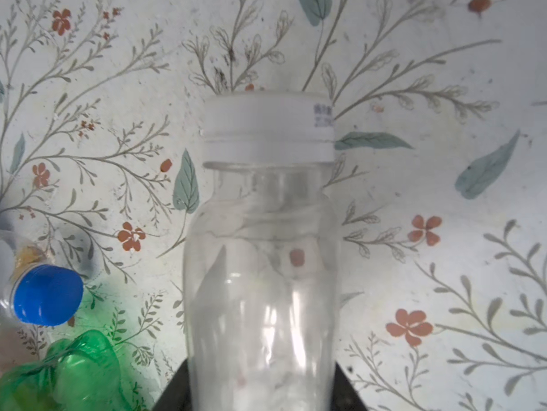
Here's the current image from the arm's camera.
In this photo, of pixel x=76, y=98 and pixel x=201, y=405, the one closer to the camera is pixel x=201, y=405.
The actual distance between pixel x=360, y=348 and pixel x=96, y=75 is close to 20.7 cm.
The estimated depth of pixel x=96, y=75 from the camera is 17.5 cm.
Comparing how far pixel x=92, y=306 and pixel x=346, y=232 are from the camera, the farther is pixel x=92, y=306.
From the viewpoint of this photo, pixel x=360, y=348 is 16.0 cm away.
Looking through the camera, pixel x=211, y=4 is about 15.3 cm away.
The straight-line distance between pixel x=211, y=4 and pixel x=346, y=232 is 12.9 cm.
